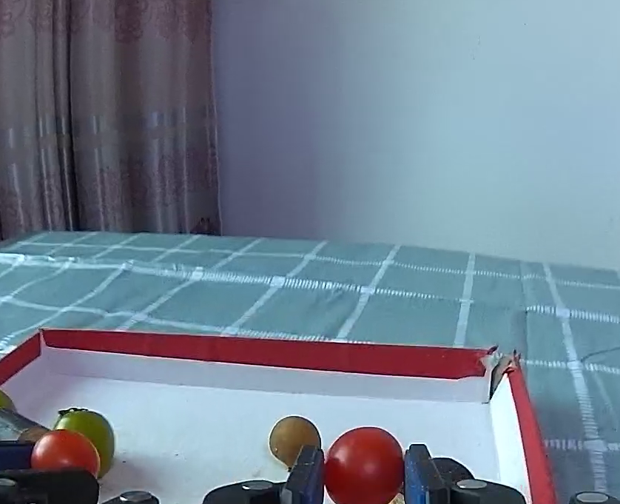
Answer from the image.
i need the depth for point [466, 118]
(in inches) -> around 42.9 inches
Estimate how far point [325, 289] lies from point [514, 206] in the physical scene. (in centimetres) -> around 69.2 centimetres
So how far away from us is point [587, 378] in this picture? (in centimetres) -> around 34.6 centimetres
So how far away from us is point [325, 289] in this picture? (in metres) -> around 0.527 metres
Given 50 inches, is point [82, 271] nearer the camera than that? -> yes
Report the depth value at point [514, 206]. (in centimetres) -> around 107.6 centimetres
